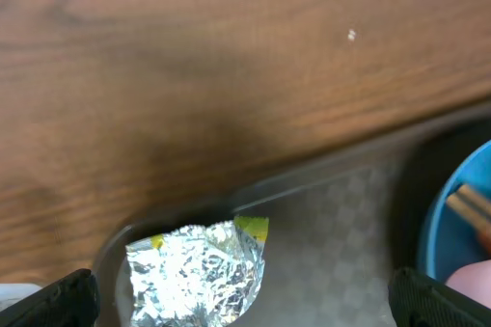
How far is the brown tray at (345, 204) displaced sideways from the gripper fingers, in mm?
It comes to 77 mm to the right.
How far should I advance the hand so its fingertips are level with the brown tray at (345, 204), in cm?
Close to 12.7 cm.
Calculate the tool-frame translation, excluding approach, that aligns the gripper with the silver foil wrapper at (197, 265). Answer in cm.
The in-plane displacement from the gripper axis to the silver foil wrapper at (197, 265) amounts to 2.7 cm to the left and 6.7 cm down.
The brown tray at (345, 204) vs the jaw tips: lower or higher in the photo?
The brown tray at (345, 204) is higher in the photo.
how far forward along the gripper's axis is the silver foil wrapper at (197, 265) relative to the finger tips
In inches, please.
Around 3.2 in forward.
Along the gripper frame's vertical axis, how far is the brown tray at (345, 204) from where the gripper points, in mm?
The gripper's vertical error to the brown tray at (345, 204), expressed in its own frame, is 49 mm down.
